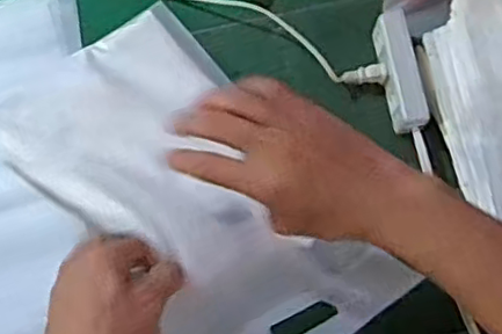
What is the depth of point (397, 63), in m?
0.635
